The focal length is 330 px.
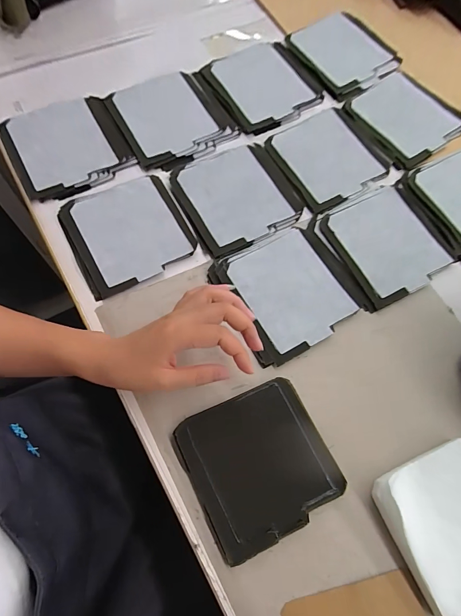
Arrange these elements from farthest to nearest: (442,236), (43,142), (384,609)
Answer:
(43,142), (442,236), (384,609)

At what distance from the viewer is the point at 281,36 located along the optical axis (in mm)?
608

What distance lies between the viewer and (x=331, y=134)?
1.708 ft

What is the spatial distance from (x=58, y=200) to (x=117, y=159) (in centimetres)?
9.0

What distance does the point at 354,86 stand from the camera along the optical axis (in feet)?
1.850

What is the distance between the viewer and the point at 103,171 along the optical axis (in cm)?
46.8

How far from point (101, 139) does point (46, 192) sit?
0.345ft

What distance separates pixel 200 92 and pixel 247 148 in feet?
0.357

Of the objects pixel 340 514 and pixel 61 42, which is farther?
pixel 61 42

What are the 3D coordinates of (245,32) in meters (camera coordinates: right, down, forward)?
(0.025, -0.406, 0.640)

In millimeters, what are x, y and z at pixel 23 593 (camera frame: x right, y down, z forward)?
(-151, 209, 195)

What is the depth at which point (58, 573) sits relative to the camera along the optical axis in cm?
21.8

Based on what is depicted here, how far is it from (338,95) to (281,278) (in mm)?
320

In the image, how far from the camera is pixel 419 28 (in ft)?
2.080

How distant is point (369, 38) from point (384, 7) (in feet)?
0.326

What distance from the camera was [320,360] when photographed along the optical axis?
35.5cm

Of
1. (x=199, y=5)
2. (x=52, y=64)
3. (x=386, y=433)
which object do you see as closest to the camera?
(x=386, y=433)

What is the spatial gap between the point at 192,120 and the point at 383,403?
43.4cm

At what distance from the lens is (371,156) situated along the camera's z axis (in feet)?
1.641

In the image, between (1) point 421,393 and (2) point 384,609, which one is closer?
(2) point 384,609

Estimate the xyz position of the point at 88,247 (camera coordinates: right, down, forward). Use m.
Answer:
(-0.163, -0.056, 0.407)

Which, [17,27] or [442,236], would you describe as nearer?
[442,236]

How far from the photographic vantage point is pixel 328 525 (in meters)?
0.271
